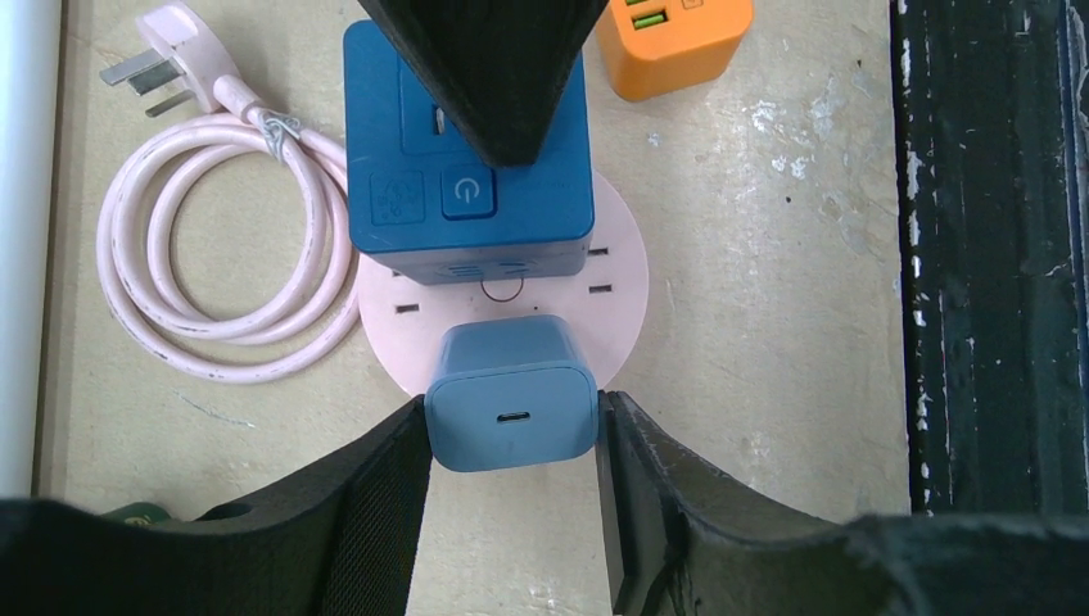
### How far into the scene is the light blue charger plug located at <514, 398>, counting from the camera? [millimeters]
~133 mm

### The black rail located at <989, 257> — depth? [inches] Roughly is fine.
~8 in

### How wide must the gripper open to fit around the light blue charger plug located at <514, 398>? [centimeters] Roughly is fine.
~4 cm

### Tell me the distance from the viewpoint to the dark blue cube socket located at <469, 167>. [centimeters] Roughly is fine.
~13 cm

